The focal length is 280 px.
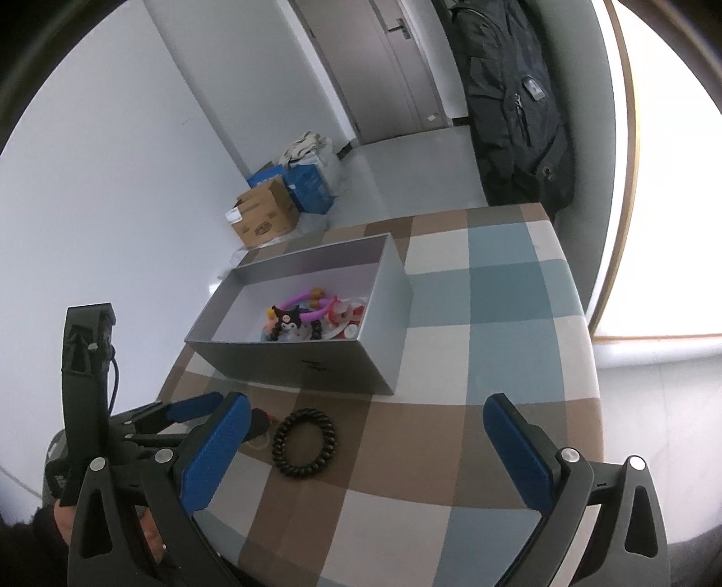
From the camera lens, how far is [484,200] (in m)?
1.03

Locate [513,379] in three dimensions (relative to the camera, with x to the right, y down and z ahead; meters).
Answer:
(0.090, 0.040, 0.154)

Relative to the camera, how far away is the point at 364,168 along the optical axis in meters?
1.75

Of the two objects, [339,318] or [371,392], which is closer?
[371,392]

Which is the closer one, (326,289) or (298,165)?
(326,289)

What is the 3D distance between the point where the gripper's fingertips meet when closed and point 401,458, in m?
0.06

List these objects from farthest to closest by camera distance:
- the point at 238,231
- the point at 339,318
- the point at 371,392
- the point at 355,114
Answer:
the point at 355,114 → the point at 238,231 → the point at 339,318 → the point at 371,392

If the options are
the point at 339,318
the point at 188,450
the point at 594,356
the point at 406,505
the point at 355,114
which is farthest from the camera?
the point at 355,114

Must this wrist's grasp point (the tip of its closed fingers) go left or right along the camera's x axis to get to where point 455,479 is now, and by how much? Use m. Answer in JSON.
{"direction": "right", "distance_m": 0.047}

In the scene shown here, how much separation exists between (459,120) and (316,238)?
88.53 inches

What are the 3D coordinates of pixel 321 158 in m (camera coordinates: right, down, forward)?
(-0.260, -0.860, 1.349)

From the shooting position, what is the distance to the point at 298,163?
4.276 feet

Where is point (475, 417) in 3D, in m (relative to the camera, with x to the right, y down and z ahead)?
(0.063, 0.061, 0.149)

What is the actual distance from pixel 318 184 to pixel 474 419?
1.45 m

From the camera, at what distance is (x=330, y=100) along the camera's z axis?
1.89 metres

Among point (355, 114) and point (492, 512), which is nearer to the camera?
point (492, 512)

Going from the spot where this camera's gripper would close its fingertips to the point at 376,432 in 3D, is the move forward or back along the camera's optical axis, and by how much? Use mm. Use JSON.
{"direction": "forward", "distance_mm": 37}

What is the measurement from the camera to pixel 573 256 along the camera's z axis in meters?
0.40

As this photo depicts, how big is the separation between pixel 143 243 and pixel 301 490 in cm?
109.6

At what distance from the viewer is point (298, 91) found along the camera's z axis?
1.52m

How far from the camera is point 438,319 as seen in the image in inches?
8.18

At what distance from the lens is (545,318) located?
6.68 inches

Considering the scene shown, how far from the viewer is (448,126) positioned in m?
1.90

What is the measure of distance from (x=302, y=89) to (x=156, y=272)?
1.74m

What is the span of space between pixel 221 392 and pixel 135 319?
88.9 centimetres

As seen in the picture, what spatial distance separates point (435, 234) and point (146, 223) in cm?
108.5

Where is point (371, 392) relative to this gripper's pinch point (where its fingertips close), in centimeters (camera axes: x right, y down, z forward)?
(0.1, 1.6, 5.5)
